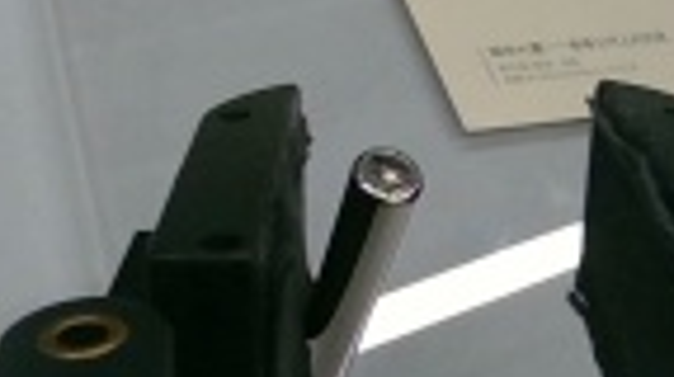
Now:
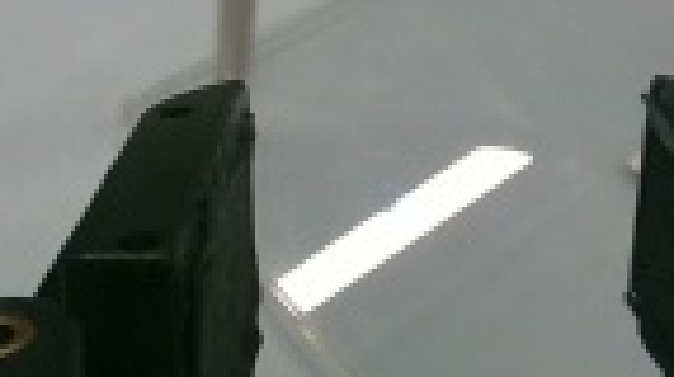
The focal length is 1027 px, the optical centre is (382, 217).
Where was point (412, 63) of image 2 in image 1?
out of view
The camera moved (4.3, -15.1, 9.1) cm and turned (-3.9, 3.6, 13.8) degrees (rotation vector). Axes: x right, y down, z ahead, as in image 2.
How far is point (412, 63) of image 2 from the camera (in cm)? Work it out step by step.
In image 1: out of view, so can't triangulate
Estimated depth ~ 20.5 cm
